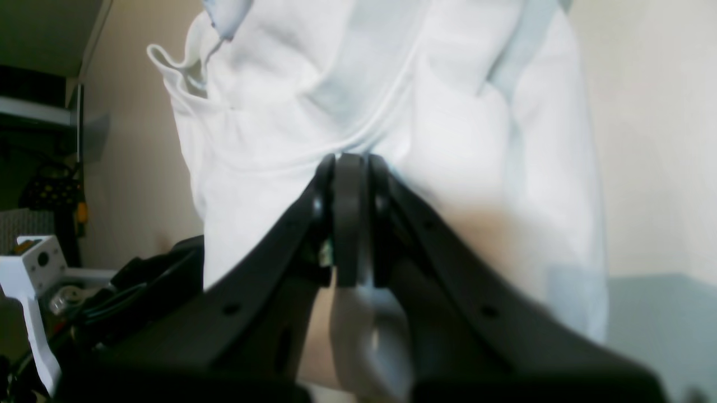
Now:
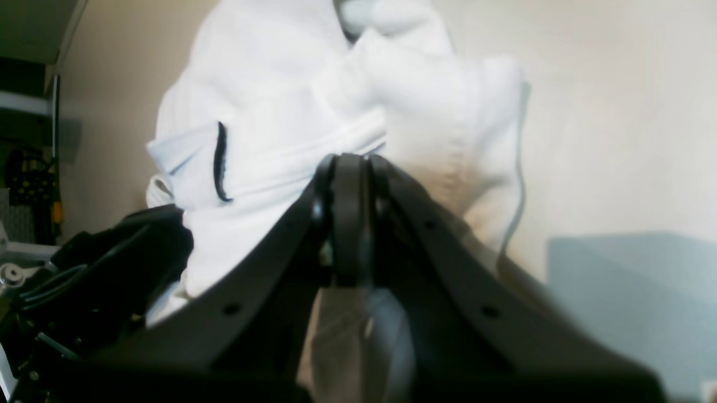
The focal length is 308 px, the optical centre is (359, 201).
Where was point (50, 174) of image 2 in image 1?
[75, 180]
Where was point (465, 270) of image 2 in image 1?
on the gripper
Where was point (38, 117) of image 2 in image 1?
[60, 129]
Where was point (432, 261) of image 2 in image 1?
on the gripper
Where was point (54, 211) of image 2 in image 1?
[78, 211]
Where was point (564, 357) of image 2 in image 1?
on the gripper
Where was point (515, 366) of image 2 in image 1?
on the gripper
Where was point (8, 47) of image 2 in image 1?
[33, 62]
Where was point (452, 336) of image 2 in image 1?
on the gripper
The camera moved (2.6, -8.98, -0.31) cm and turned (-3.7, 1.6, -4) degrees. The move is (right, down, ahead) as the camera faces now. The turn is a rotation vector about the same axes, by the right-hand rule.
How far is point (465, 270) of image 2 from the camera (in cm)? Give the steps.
In image 1: it moves with the camera, so can't triangulate
Estimated depth ≈ 6.7 cm
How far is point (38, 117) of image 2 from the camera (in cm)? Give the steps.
In image 1: (60, 129)
Lens distortion: small
Without the rotation = (60, 129) rotated by (3.7, -1.6, 4) degrees = (43, 83)
Parallax in y = 83 - 117 = -34 px
Pixels from centre = 83 - 201 = -118 px
Depth = (focal length · move down - pixels from centre · move ahead) / parallax = (308 · (-8.98) - (-118) · (-0.31)) / (-34) = (-2765.84 - 36.58) / (-34) = -2802.42 / (-34) = 82.4 cm
